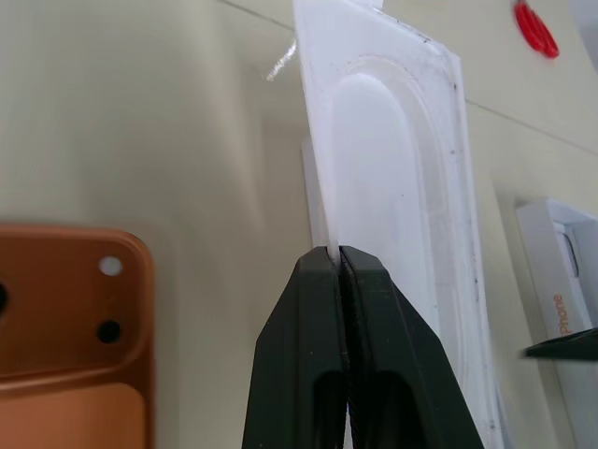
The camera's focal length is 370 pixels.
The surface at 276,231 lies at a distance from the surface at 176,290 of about 5.5 cm.
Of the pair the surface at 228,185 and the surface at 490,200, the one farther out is the surface at 490,200.
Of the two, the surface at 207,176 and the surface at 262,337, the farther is the surface at 207,176.
